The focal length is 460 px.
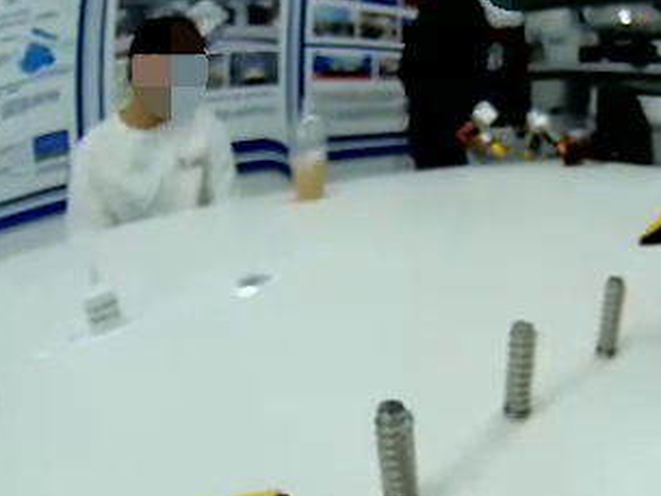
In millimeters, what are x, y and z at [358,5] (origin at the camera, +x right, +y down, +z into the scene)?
(65, -1310, 2271)

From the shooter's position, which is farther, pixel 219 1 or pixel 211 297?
pixel 219 1

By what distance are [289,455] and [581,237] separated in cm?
50.7

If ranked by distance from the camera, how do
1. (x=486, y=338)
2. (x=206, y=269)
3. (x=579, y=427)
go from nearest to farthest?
1. (x=579, y=427)
2. (x=486, y=338)
3. (x=206, y=269)

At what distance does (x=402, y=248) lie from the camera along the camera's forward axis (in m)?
0.57

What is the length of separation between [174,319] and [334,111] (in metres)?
2.10

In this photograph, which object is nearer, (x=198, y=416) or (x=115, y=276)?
(x=198, y=416)

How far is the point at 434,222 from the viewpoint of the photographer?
2.296ft

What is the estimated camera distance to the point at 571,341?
11.79 inches

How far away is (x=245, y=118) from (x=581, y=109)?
2.24 metres

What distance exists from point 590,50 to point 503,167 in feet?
4.62

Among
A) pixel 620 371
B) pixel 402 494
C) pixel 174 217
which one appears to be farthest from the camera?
pixel 174 217

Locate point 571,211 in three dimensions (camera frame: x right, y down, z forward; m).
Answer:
(0.413, -0.070, 0.720)

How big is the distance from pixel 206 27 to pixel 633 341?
84.67 inches

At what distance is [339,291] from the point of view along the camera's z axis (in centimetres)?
45.1

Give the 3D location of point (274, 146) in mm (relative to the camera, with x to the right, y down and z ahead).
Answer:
(-299, -499, 2259)

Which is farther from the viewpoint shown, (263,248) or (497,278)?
(263,248)

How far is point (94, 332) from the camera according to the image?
40.0cm

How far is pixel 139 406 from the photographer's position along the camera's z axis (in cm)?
28.7

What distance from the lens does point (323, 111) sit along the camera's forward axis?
2.35 meters

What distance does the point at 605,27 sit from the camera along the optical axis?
2.92 m

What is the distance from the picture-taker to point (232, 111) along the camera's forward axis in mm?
2113

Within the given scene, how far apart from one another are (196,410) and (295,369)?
0.255 ft
